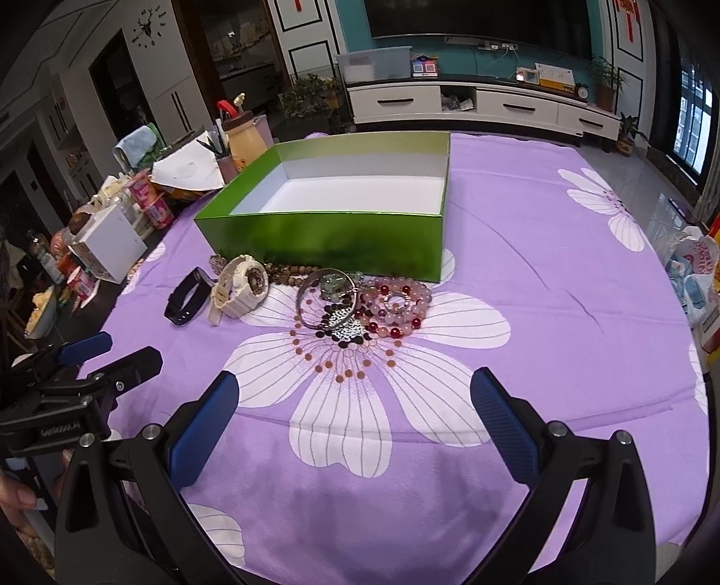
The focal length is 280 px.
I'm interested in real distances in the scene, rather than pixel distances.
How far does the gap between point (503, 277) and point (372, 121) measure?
5.928ft

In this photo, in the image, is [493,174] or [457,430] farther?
[493,174]

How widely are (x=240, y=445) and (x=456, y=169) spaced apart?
444 mm

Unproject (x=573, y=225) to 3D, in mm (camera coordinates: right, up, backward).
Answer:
(273, 84, -261)

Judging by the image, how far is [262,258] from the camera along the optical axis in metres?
0.30

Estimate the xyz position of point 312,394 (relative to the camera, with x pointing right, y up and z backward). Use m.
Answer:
(-0.034, -0.078, -0.202)

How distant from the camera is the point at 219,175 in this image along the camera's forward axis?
0.46 meters

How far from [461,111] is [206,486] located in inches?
79.98

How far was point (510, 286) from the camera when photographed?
0.23 m

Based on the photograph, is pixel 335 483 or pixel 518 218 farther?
pixel 518 218

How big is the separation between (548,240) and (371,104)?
1.74 meters

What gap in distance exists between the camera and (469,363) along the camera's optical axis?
192 millimetres

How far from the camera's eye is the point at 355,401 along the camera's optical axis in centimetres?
19.3

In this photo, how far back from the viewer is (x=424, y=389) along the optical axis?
0.616 ft

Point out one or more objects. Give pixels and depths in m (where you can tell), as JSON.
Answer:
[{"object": "cream watch", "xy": [240, 287], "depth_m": 0.246}, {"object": "silver bangle", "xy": [326, 296]}, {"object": "black band watch", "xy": [186, 301]}, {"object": "green box", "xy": [323, 233], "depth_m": 0.242}]

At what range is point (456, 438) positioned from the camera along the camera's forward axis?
15.9 cm

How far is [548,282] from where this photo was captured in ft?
0.72

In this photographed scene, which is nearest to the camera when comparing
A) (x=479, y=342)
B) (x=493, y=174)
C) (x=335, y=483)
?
(x=335, y=483)
